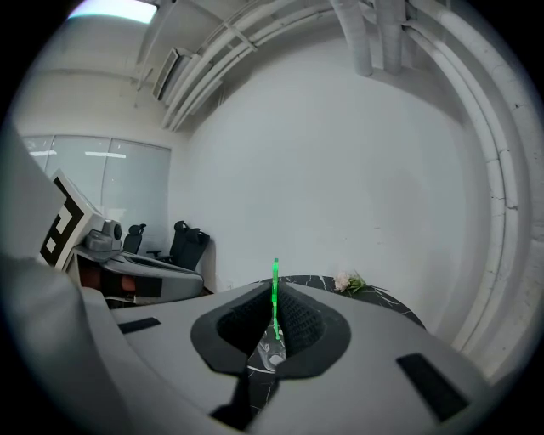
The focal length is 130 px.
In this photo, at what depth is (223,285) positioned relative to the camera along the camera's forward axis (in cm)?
137.0

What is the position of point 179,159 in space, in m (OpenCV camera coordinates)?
(-1.822, -1.146, 2.044)

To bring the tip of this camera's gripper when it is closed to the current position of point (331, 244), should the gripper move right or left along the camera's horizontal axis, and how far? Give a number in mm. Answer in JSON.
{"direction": "right", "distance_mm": 345}

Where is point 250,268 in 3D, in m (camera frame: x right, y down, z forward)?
(-0.211, 0.447, 1.093)

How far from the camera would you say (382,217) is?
0.56 metres

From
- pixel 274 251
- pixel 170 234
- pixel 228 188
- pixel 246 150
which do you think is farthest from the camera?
pixel 170 234

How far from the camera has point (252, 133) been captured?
3.478ft

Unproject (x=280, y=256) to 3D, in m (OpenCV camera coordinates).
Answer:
(0.049, 0.273, 0.913)

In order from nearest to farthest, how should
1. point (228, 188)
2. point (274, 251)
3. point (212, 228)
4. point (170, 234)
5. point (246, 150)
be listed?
point (274, 251)
point (246, 150)
point (228, 188)
point (212, 228)
point (170, 234)

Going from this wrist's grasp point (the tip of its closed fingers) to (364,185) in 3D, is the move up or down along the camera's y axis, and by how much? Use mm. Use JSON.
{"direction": "up", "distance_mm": 231}

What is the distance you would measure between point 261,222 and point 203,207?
38.81 inches

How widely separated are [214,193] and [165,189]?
1416mm

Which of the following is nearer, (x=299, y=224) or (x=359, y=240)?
(x=359, y=240)

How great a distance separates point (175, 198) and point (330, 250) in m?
2.59

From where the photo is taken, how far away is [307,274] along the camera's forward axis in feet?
2.62

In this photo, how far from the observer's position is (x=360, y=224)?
2.046 feet

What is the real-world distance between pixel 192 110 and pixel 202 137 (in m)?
0.66

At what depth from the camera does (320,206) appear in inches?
29.48

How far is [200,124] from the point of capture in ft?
5.80

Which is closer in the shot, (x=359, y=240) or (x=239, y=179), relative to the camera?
(x=359, y=240)

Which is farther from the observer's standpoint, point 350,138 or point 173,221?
point 173,221

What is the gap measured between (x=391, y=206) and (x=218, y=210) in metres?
1.46

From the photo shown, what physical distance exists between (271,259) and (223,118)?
1.75 metres

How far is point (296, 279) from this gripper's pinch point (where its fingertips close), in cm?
70.8

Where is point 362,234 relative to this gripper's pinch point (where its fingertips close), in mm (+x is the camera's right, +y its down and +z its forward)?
(485, 36, 512)

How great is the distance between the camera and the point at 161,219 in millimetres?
1885

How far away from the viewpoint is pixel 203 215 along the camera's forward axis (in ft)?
5.08
